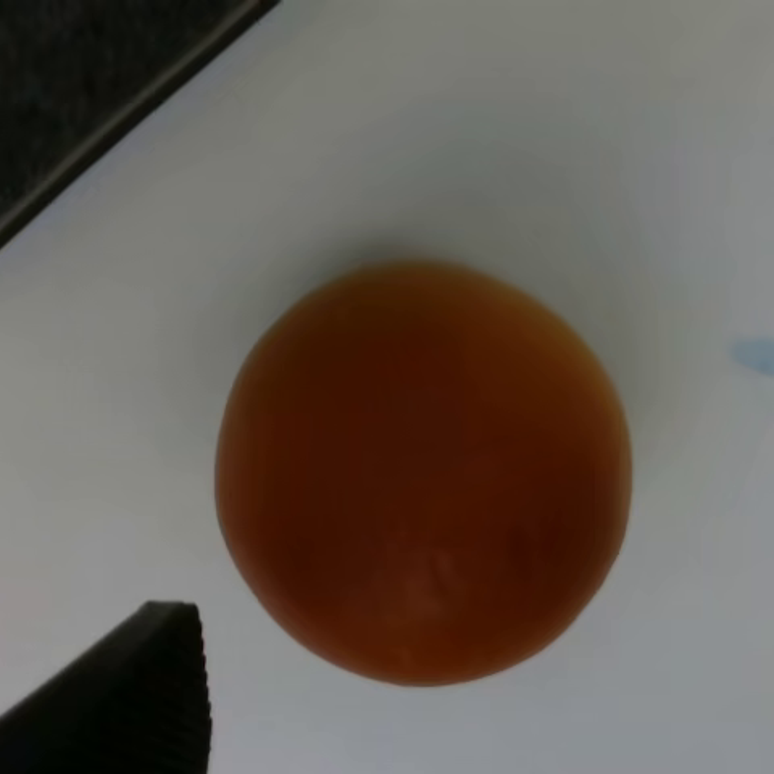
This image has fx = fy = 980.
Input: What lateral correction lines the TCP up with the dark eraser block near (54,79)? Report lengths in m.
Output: left by 0.061
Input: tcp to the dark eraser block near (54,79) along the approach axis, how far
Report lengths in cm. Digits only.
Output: 4.1
